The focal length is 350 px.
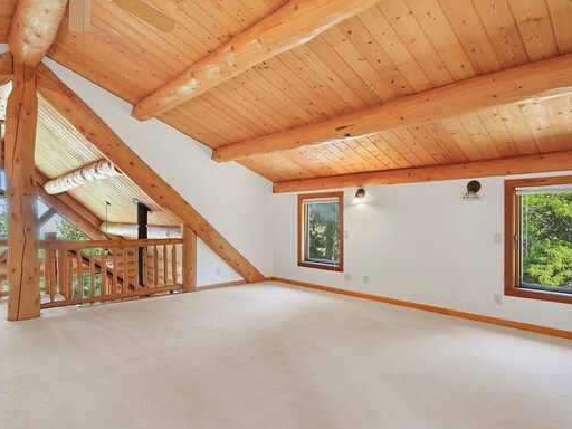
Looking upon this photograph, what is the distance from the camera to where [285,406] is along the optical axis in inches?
85.0

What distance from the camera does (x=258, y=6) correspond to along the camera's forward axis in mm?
2725

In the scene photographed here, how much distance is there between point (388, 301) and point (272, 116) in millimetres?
3001

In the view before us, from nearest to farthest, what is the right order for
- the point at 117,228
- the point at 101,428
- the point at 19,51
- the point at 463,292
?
the point at 101,428 < the point at 19,51 < the point at 463,292 < the point at 117,228

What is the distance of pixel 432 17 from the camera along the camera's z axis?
256 cm

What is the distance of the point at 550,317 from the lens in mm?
3757

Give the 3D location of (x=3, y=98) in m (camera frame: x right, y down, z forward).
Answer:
(-3.63, -1.49, 4.35)

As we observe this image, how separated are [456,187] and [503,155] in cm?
61

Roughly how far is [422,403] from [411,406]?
0.09 m

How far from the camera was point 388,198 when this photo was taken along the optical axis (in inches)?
200

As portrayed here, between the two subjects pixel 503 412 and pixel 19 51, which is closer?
pixel 503 412

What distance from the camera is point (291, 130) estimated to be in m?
4.45

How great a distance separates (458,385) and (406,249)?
251 cm

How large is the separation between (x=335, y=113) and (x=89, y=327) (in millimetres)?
3515

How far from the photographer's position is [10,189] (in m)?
3.74

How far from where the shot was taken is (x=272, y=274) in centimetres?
668

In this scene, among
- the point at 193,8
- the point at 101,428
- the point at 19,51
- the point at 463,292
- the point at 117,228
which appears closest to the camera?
the point at 101,428

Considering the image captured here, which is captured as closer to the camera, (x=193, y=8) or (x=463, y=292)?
(x=193, y=8)

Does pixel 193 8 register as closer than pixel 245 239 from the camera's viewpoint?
Yes

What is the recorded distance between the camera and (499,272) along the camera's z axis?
4076 millimetres

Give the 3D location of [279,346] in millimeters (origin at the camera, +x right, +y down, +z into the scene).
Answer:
(-60, 1188, 3159)

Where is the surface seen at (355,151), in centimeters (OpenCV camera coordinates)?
(93, -85, 471)

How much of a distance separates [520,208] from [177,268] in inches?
196
